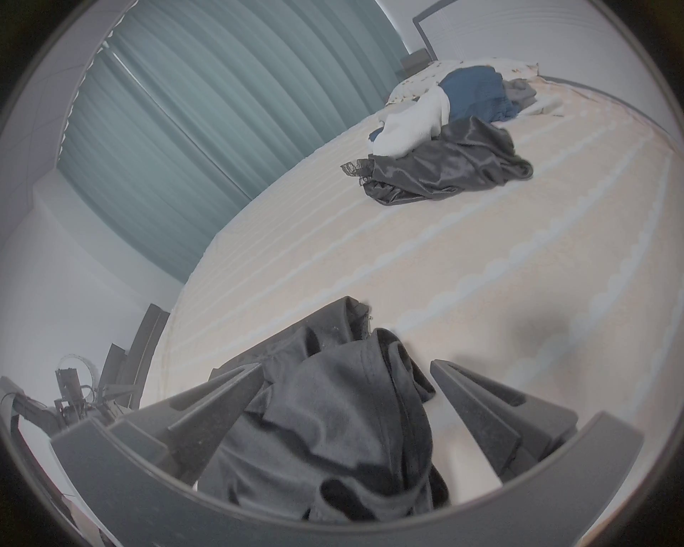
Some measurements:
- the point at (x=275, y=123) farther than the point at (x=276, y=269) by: 0.736 m
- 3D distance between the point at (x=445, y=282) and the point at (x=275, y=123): 1.547 m
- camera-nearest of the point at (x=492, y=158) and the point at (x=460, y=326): the point at (x=460, y=326)
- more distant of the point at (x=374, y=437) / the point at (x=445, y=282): the point at (x=445, y=282)
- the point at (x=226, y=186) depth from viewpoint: 1.335 m
